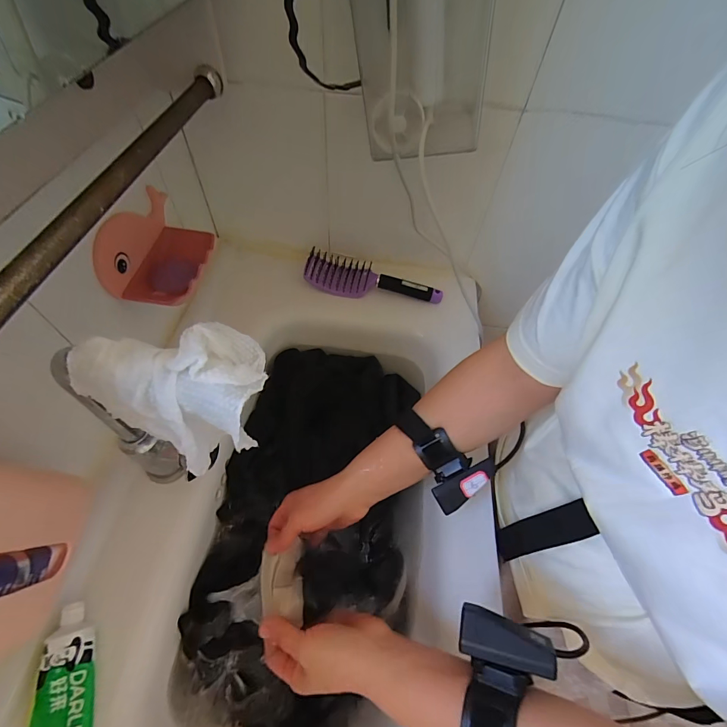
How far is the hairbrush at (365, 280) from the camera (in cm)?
63.1
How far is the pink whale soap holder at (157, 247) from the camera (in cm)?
45.2
